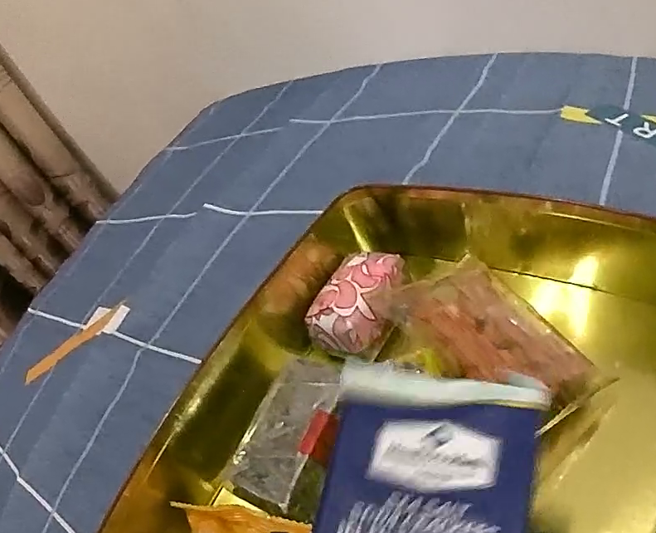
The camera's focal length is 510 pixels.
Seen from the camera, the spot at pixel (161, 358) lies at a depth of 30.5cm.
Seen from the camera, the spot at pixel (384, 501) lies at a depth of 10.5cm.
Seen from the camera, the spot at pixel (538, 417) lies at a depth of 11.2cm.
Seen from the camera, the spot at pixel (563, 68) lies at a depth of 36.7cm.
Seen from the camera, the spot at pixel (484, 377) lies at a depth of 16.9cm.
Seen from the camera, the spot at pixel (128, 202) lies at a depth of 54.8cm.
